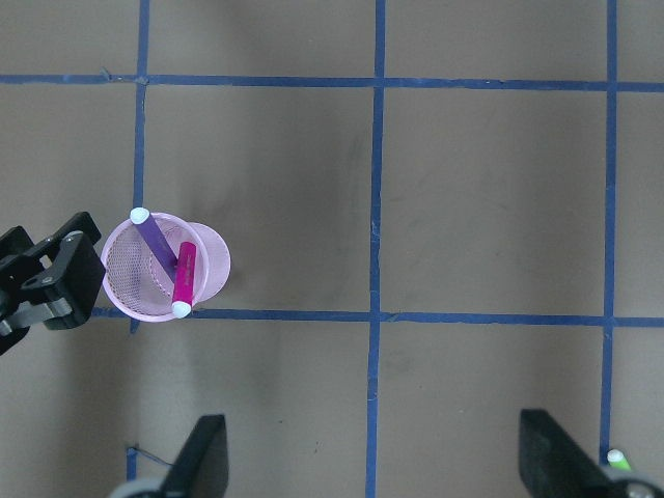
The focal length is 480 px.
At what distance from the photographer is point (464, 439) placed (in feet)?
1.622

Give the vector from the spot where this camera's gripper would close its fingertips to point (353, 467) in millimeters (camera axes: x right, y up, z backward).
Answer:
(8, -167, -336)

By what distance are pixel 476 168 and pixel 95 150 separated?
0.392 metres

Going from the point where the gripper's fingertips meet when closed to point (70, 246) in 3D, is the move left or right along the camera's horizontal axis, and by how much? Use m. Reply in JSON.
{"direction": "left", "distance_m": 0.159}

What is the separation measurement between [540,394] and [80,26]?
606mm

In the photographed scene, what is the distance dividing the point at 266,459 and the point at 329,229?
0.804 feet

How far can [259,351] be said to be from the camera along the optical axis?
0.496 m

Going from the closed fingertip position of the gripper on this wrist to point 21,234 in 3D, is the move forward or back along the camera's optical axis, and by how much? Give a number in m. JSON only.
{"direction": "forward", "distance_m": 0.156}

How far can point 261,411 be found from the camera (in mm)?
497

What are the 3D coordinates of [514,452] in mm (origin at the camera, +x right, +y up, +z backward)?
(184, -209, -494)

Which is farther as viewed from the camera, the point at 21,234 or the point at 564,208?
the point at 564,208

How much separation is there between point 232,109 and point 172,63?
78mm

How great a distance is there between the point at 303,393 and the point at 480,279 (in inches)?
8.51

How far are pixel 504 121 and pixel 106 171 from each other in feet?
1.352

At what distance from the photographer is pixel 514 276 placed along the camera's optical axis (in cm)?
49.3

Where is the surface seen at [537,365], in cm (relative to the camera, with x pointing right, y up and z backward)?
(20.8, -11.9, -49.3)

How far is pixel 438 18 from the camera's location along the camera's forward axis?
49.3 centimetres

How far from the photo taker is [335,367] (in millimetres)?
496

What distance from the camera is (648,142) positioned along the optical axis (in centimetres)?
49.1

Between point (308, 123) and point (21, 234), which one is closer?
point (21, 234)

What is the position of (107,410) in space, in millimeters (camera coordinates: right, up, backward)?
(-235, -167, -499)

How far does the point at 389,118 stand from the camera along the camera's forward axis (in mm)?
494

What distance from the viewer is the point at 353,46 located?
49.4 cm

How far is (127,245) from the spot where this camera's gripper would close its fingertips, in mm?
335
